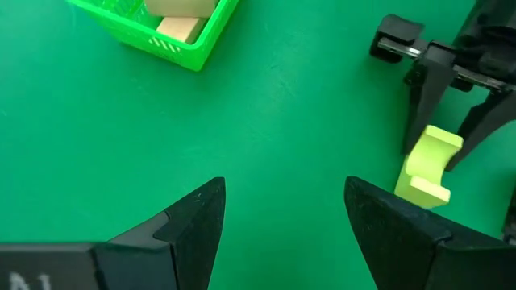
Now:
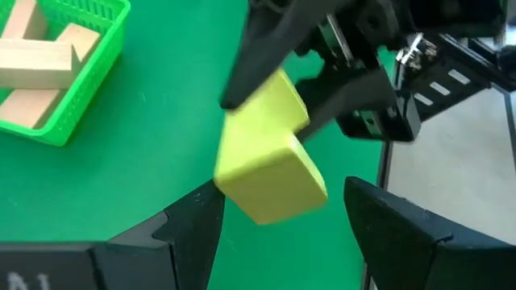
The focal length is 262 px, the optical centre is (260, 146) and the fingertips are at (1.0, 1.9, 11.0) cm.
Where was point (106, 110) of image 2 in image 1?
[233, 41]
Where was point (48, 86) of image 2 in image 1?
[191, 14]
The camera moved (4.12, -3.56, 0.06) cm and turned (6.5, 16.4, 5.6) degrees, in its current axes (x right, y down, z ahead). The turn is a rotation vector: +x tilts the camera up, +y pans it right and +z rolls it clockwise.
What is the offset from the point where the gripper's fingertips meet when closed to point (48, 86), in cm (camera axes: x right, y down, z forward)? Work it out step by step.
Match in image 1: (191, 14)
Lens distortion: small
Without the rotation = (191, 14) rotated by (-6.5, -16.4, -5.6) degrees = (95, 47)
Parallax in x = 95 - 48 = 47 px
Pixels from centre = 95 - 260 = -165 px
Depth = (focal length * move right - pixels from centre * move ahead) / parallax = (262 * 4.12 - (-165) * 0.06) / 47 = (1079.44 - (-9.9)) / 47 = 1089.34 / 47 = 23.2 cm
Right of the camera: about -19.0 cm
Down from the camera: about -5.4 cm
Offset = (right, down, depth) - fingertips = (-19.0, -5.4, 23.2) - (1.0, 1.9, 11.0) = (-20.0, -7.3, 12.2) cm
Between the fingers? no
